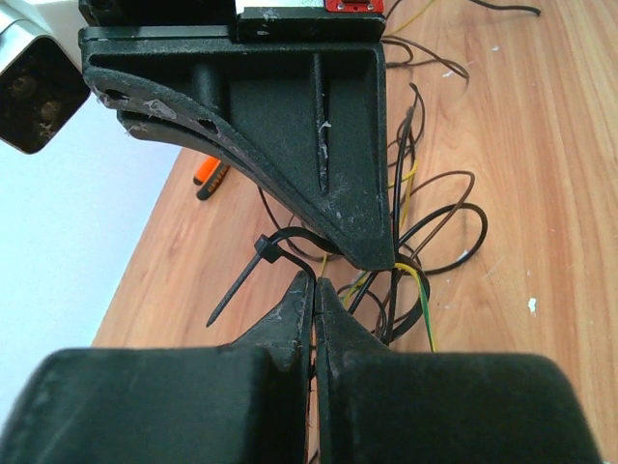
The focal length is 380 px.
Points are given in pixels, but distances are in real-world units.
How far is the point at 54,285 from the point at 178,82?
0.522 metres

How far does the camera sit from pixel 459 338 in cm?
18.2

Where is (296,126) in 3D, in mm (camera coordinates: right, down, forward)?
(-7, -40, 139)

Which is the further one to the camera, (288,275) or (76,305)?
(76,305)

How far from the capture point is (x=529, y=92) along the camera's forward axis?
0.224 metres

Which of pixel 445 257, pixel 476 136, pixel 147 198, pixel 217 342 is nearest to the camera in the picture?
pixel 445 257

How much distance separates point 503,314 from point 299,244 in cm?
16.9

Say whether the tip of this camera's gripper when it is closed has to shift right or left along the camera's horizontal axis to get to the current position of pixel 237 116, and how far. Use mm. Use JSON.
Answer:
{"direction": "left", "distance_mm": 27}

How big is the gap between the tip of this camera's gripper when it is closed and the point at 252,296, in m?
0.179

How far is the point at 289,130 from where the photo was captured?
0.138 meters

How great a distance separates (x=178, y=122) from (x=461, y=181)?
0.543ft

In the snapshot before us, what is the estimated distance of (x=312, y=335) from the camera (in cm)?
8.9

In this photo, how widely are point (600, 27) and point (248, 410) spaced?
0.915ft

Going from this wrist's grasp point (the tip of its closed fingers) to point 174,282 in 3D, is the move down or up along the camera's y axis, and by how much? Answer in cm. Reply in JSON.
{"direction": "down", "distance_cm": 3.6}

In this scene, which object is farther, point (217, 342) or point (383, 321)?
point (217, 342)

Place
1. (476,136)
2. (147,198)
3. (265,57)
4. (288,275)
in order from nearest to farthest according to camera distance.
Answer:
(265,57)
(476,136)
(288,275)
(147,198)

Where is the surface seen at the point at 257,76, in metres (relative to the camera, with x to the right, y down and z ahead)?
(-0.021, -0.057, 0.136)

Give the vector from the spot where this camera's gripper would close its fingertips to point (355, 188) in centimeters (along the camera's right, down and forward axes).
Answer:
(1.6, -3.6, -1.0)

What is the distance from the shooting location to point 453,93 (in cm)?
26.9

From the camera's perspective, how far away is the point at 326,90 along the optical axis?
0.136 metres

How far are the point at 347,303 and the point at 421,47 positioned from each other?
0.756ft

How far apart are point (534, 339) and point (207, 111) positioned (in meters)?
0.160

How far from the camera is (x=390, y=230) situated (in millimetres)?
140

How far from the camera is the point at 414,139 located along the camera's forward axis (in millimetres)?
274

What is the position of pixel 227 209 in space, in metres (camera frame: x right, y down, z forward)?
(-0.101, -0.030, 0.435)

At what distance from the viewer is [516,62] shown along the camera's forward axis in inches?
9.55

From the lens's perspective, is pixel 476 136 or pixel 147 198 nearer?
pixel 476 136
